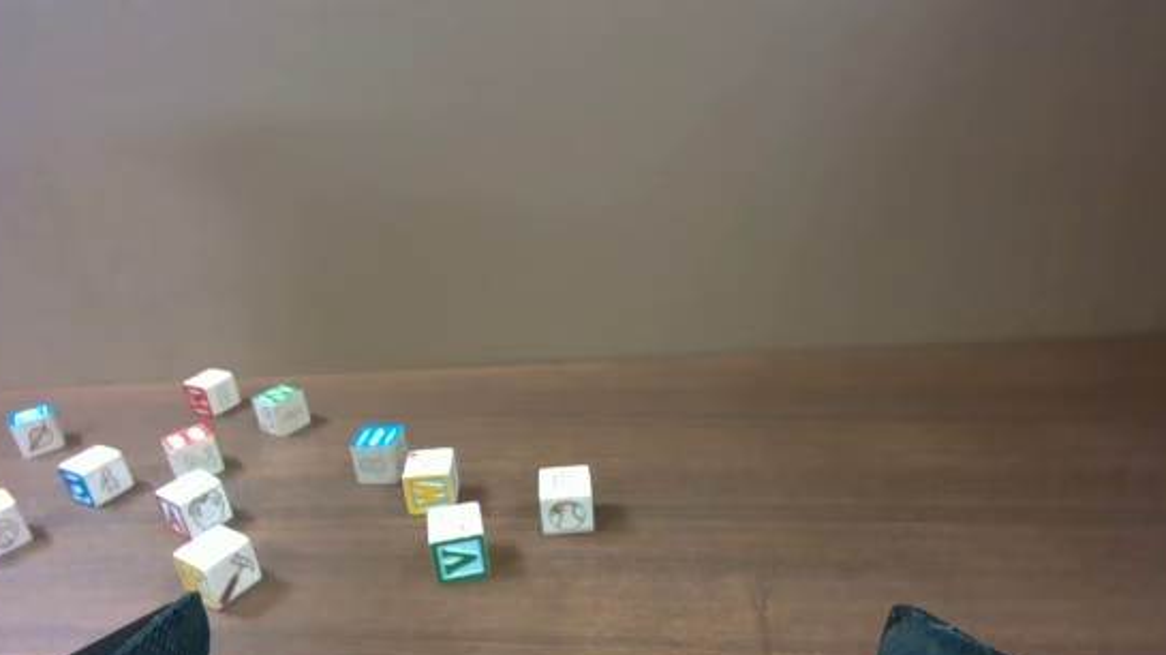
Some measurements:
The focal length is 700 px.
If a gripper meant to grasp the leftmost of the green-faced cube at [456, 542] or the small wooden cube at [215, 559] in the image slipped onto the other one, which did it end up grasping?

the green-faced cube

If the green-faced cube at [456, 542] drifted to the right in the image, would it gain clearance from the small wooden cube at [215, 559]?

yes

